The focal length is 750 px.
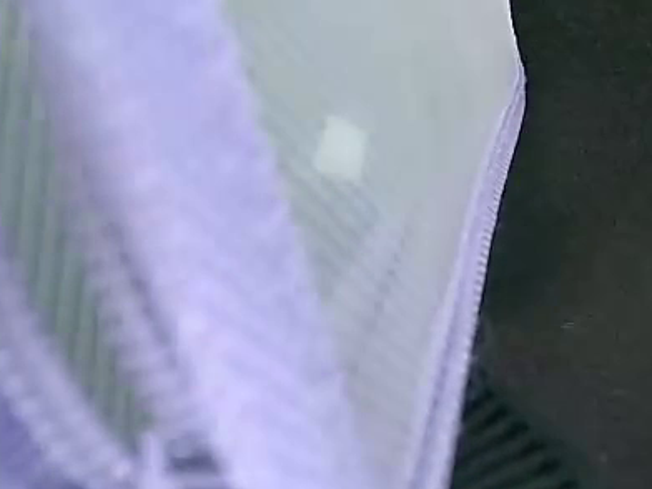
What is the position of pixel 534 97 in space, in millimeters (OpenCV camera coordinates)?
(67, -47, 235)

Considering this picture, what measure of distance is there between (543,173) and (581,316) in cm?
5.3

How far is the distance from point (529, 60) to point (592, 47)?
20 millimetres

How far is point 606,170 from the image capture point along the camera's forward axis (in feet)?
0.788

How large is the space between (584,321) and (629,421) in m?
0.043

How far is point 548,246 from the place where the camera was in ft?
0.819

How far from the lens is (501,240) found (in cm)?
25.1

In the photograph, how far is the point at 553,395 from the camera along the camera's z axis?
265 millimetres

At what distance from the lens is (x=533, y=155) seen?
24.1 cm

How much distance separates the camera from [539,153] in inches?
9.46

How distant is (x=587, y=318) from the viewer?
0.840 ft

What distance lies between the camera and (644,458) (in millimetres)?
270

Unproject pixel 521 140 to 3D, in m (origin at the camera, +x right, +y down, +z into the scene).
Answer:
(0.064, -0.034, 0.240)

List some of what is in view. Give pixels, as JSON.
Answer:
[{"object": "pouch", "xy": [286, 160]}]
